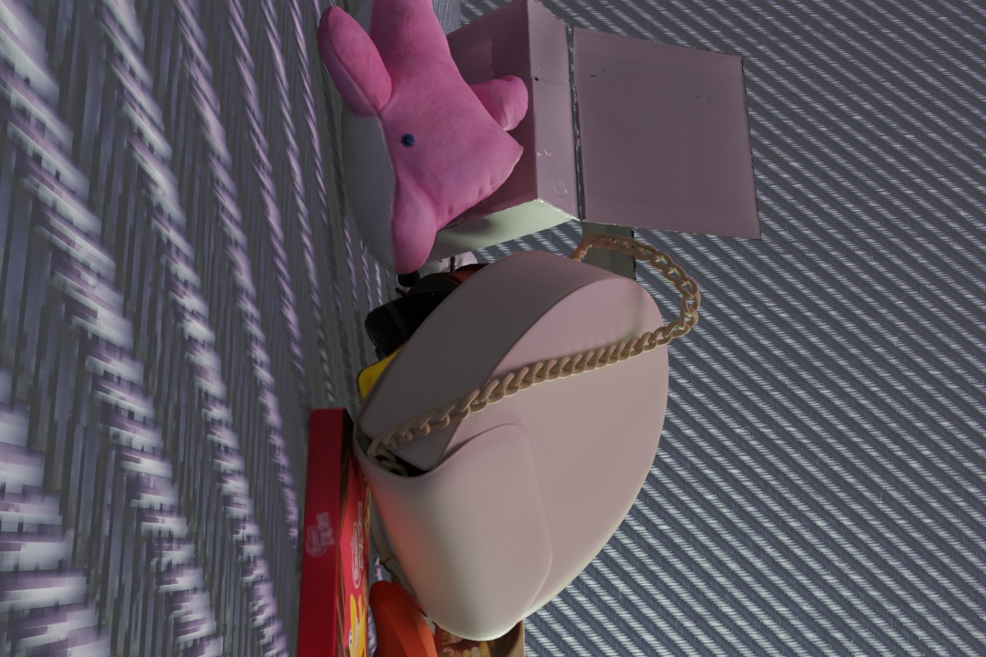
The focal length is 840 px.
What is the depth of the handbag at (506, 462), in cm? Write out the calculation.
Edges: (672, 260), (400, 576)
Actual span: about 24.8 cm
Span in pixels = sqrt((672 - 400)^2 + (576 - 260)^2) = 417 px
Depth = focal length * actual span / span in pixels = 840 * 24.8 / 417 = 50.0 cm
